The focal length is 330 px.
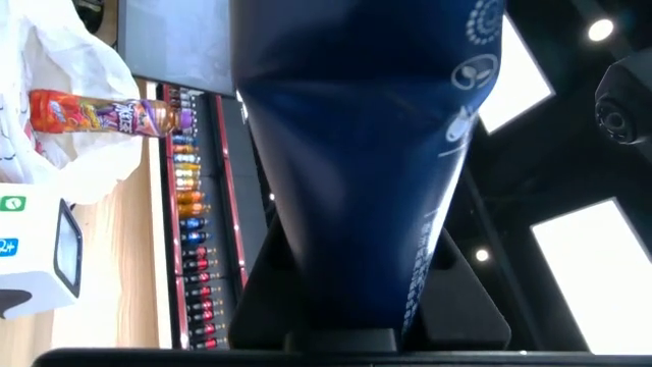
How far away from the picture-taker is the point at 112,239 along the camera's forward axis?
2.219ft

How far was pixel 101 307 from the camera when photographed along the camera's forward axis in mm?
614

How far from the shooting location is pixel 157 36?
31.59 inches

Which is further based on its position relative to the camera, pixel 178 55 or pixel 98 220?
pixel 178 55

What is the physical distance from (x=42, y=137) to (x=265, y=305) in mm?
611

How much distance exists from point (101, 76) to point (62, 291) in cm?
39.0

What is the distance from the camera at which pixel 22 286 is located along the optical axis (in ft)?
0.997

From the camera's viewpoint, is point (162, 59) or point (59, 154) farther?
point (162, 59)

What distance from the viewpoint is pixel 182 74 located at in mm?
827

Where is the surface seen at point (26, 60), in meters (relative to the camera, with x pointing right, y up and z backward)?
(-0.409, 0.164, -0.452)

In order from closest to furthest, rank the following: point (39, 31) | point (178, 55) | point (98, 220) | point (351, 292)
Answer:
point (351, 292) < point (39, 31) < point (98, 220) < point (178, 55)

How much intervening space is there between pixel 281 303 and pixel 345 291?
0.019 metres

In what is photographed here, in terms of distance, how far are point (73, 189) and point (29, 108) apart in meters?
0.128

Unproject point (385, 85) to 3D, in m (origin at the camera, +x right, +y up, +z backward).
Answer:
(0.008, 0.012, -0.042)

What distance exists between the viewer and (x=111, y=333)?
23.64 inches

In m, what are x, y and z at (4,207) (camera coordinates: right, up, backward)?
(-0.297, -0.025, -0.305)

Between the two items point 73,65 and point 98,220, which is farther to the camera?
point 98,220

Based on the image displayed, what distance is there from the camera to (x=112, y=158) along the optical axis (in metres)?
0.561

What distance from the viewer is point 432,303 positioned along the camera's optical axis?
0.237ft

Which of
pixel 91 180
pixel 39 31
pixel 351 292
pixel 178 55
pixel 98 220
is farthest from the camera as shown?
pixel 178 55

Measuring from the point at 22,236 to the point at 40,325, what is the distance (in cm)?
28.7

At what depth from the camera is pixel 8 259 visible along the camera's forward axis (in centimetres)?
28.3

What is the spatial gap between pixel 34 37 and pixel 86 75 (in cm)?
11.8
